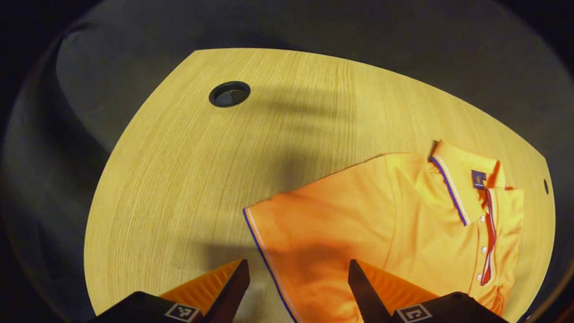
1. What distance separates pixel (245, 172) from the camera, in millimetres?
Approximately 196 millimetres.
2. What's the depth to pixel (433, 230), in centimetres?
Approximately 15.3 centimetres.
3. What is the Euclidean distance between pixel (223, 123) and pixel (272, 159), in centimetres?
Approximately 8.3 centimetres.
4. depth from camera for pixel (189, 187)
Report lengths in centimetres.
Approximately 18.8 centimetres.
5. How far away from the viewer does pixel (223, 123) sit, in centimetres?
Approximately 22.9 centimetres.
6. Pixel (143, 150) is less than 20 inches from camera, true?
Yes.
